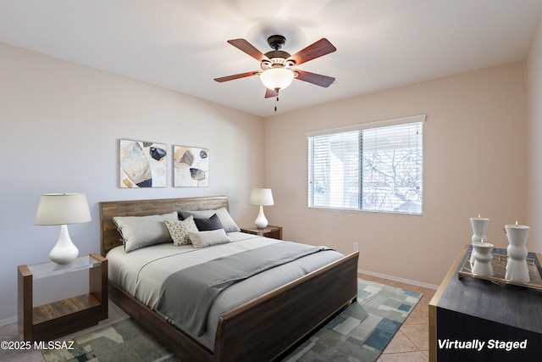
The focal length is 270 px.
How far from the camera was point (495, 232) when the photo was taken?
3.07 meters

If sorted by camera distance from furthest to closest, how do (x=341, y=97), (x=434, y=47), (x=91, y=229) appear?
(x=341, y=97), (x=91, y=229), (x=434, y=47)

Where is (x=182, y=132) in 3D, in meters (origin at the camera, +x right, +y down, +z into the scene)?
(-1.28, -0.70, 3.97)

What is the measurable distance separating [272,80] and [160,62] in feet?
4.73

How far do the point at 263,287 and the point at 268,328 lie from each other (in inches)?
10.6

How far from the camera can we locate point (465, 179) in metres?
3.23

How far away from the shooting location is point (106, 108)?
3.22 metres

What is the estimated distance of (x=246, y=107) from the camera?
465cm

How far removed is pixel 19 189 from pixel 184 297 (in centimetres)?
205

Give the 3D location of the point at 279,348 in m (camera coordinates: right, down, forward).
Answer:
(0.06, 1.21, 1.99)

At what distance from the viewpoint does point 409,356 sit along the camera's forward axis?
2.12 m

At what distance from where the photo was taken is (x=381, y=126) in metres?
3.86

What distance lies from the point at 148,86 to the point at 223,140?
4.57 feet

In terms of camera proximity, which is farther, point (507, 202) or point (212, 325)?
point (507, 202)

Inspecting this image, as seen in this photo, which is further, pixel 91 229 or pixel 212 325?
pixel 91 229

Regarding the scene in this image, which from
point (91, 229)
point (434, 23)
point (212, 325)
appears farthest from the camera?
point (91, 229)

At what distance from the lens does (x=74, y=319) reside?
2426 mm

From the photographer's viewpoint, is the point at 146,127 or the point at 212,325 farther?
the point at 146,127

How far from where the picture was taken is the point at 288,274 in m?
2.31

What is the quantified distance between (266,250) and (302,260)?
0.44m

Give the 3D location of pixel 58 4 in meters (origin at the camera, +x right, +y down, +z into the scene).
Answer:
(-1.56, -1.30, 2.02)

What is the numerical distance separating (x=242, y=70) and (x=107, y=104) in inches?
64.6

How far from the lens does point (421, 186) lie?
140 inches
